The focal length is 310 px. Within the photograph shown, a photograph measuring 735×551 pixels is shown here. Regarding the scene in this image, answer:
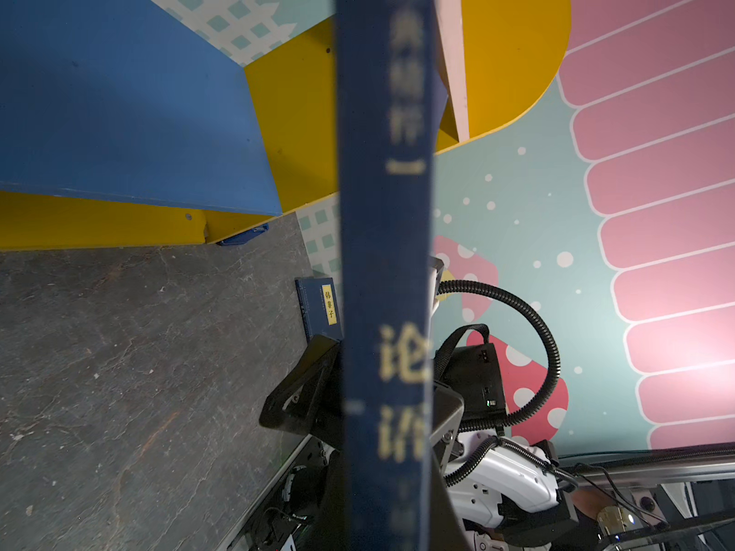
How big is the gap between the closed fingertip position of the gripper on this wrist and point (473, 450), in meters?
0.313

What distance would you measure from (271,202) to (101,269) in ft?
0.641

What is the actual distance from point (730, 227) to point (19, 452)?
98.6 centimetres

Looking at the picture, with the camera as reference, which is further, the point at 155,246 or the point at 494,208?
the point at 494,208

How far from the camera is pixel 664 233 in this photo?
0.545 meters

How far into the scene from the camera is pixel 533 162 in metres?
0.606

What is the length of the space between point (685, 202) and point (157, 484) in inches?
35.28

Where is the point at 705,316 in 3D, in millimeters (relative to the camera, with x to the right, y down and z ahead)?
(634, 72, 540)

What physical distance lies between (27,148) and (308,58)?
31.0cm

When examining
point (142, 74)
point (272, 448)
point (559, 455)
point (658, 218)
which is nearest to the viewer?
point (142, 74)

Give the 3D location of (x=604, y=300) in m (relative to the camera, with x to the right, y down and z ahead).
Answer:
(0.477, 0.047, 0.592)

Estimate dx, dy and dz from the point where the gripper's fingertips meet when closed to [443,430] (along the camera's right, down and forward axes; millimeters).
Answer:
(40, 38, 87)

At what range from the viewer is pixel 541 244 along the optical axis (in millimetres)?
619

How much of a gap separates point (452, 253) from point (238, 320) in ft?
1.473

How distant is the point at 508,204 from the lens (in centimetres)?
63.1

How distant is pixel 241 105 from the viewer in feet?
1.352

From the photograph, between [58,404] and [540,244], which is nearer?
[58,404]

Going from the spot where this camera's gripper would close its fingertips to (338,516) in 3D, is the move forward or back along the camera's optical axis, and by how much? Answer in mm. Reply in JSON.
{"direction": "back", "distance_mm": 29}

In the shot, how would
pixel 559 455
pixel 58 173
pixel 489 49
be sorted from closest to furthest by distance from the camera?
1. pixel 58 173
2. pixel 489 49
3. pixel 559 455

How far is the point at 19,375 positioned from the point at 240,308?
0.256m

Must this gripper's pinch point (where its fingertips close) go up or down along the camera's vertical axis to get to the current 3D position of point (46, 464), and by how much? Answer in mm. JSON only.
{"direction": "down", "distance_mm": 101}

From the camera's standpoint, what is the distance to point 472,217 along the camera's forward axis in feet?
2.163

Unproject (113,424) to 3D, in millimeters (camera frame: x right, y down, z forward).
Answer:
(-254, 140, 329)

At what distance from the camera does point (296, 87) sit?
1.356 feet

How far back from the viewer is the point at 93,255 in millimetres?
349

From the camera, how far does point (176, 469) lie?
37.3cm

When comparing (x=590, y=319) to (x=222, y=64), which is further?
(x=590, y=319)
